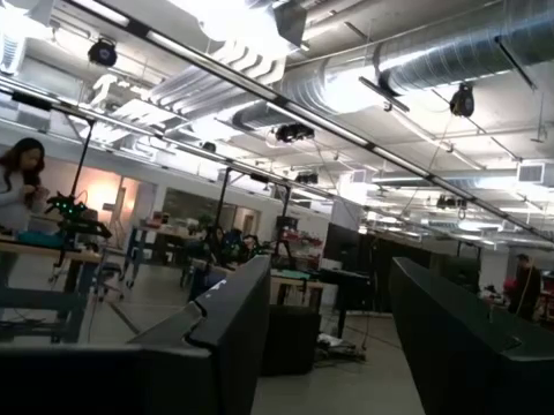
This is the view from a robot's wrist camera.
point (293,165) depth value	5003 millimeters
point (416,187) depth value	4685 millimeters
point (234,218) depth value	4654 millimeters
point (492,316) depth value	67 millimeters
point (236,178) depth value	4842 millimeters
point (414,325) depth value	86 millimeters
